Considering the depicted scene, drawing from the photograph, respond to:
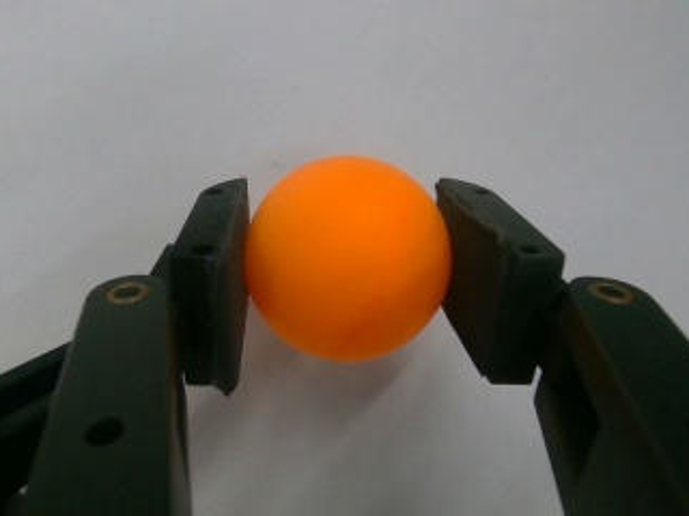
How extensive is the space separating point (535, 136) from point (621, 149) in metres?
0.033

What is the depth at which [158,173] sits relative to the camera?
127mm

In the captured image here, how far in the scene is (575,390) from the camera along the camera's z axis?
78 millimetres

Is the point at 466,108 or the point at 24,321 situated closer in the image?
the point at 24,321

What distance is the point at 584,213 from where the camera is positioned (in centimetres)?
15.5

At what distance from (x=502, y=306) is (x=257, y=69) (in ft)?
0.362

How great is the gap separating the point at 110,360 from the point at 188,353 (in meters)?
0.024

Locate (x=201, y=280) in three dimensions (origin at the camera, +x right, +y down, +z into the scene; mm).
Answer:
(-24, 4, 78)

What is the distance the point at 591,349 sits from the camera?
69 millimetres

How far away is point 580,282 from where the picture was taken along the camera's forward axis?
0.269ft

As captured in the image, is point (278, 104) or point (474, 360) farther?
point (278, 104)

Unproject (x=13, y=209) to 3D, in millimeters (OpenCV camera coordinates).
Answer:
(-86, -13, 115)

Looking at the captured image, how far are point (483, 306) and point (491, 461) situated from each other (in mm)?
49

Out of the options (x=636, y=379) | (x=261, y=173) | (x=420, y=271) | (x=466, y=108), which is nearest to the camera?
(x=636, y=379)

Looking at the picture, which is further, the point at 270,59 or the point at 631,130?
the point at 631,130

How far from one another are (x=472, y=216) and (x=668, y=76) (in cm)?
15.5

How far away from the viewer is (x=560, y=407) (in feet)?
0.260

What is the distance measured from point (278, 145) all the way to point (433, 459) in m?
0.096

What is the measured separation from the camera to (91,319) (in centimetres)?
6.7

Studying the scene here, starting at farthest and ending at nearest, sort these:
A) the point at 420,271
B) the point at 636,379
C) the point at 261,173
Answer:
the point at 261,173, the point at 420,271, the point at 636,379

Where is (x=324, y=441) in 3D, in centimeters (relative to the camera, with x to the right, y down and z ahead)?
(-0.5, 4.3, 11.0)

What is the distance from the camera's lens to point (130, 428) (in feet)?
0.166

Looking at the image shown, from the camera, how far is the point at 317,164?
10.2cm
